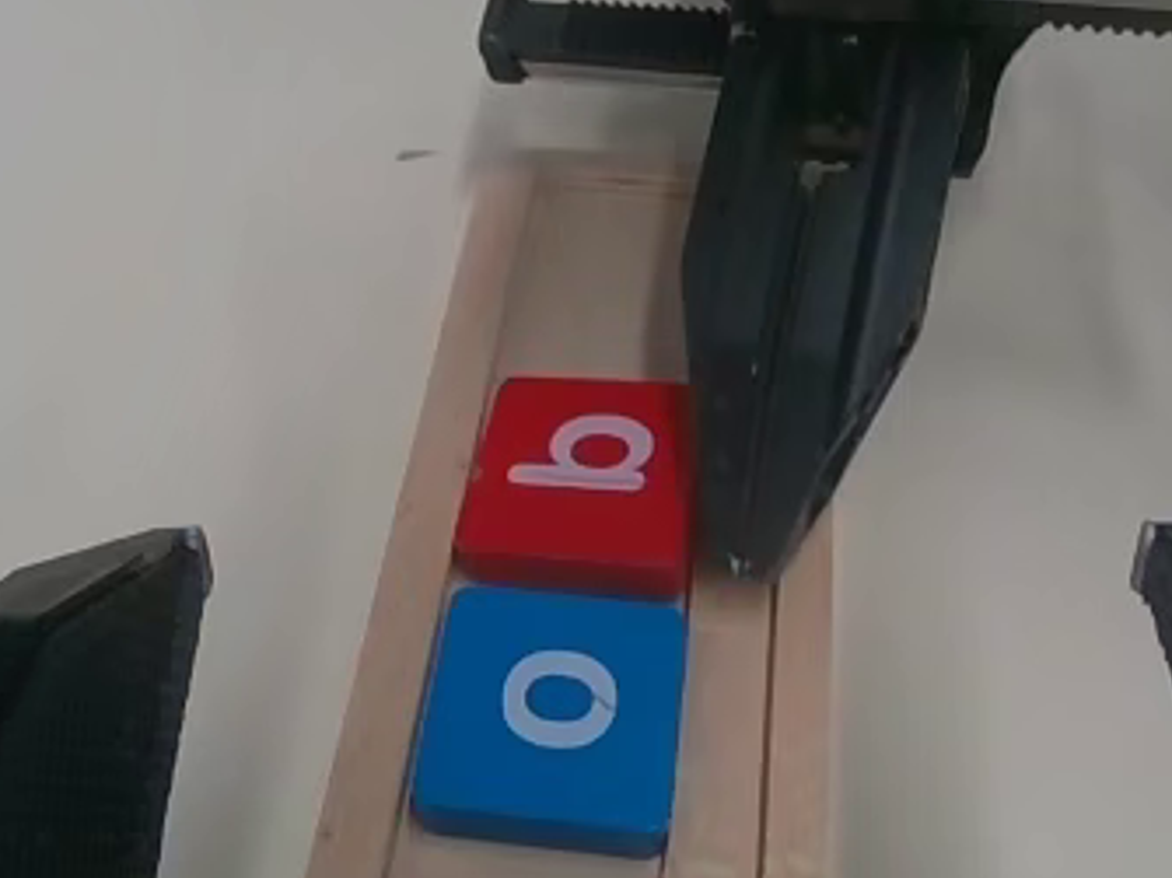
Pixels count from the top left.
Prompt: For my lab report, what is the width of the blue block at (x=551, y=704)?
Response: 1.2 in

